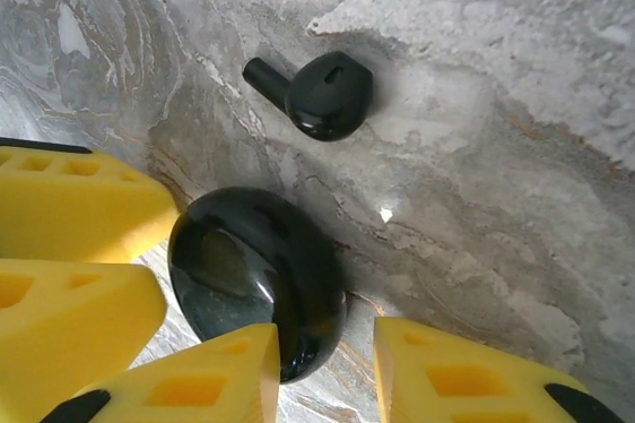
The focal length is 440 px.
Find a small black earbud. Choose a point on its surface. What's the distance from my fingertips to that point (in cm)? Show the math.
Where the fingertips would meet: at (326, 339), depth ~ 9.3 cm
Small black earbud: at (325, 101), depth ~ 7.7 cm
Forward = object depth - fingertip depth = 7.7 - 9.3 = -1.6 cm
Right of the fingertips ~ 0.0 cm
Down from the fingertips ~ -4.8 cm
Distance = sqrt(forward**2 + right**2 + down**2) = sqrt((-1.6)**2 + 0.0**2 + (-4.8)**2) = 5.1 cm
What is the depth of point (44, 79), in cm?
18.0
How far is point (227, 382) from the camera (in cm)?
6.7
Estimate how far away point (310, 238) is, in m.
0.094
